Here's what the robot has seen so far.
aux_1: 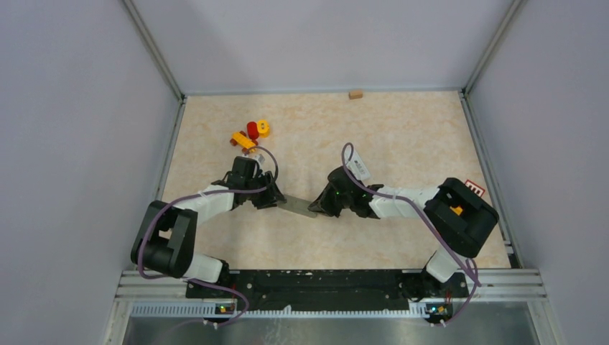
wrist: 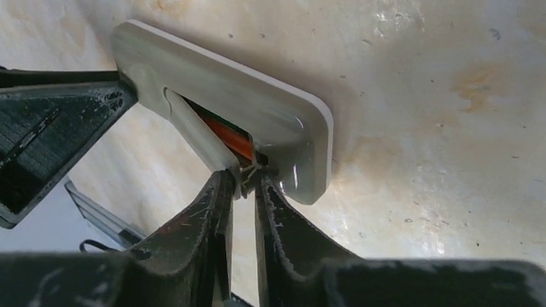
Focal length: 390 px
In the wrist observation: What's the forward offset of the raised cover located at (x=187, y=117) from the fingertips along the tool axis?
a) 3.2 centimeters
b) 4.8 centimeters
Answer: a)
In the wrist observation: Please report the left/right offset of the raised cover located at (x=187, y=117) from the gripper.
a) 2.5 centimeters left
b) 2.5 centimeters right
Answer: a)
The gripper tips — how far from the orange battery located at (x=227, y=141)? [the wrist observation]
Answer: 2.0 centimeters
